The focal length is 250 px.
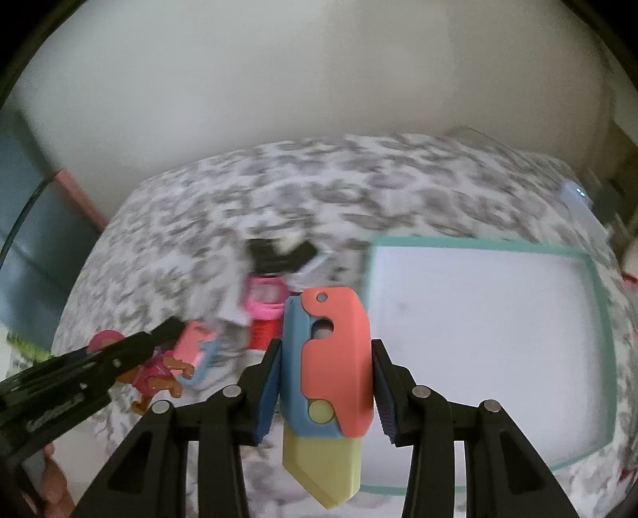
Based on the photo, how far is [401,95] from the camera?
348 mm

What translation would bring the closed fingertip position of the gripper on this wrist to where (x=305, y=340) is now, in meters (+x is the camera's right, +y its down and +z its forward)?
(-0.009, -0.011, -0.024)

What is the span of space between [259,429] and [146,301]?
37.7 cm

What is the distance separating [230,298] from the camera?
0.256 meters

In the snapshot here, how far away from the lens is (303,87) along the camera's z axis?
0.380m

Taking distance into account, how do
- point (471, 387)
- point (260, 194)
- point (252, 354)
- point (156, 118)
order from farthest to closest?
point (156, 118), point (260, 194), point (252, 354), point (471, 387)

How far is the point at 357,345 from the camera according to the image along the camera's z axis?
0.335ft

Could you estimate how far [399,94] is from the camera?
34.8 cm

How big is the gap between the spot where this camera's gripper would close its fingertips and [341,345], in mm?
29

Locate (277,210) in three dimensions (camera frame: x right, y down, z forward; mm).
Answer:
(-67, -103, 348)

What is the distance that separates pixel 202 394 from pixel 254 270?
156 mm

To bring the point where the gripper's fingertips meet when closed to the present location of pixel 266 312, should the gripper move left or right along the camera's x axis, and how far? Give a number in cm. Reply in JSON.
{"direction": "left", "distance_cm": 5.4}

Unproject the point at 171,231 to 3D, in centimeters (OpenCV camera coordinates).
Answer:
(-29.6, -9.7, 40.9)

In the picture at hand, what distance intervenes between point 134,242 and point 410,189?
22.69 inches

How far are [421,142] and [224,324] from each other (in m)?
0.432

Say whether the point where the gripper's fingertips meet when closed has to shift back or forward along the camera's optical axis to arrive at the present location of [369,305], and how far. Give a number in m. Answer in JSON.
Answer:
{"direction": "forward", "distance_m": 0.099}

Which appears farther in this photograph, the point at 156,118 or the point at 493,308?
the point at 156,118

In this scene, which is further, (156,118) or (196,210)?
(156,118)

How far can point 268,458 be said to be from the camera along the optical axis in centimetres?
18.4

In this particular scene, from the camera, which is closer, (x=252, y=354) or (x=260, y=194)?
(x=252, y=354)

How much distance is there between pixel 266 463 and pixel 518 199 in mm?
453

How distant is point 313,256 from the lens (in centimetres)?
23.4

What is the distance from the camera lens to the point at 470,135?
355 mm

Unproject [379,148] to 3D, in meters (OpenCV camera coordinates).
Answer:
(0.098, -0.230, 0.376)

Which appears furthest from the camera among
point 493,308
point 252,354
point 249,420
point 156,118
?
point 156,118

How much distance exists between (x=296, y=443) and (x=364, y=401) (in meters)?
0.034

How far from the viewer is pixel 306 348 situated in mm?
103
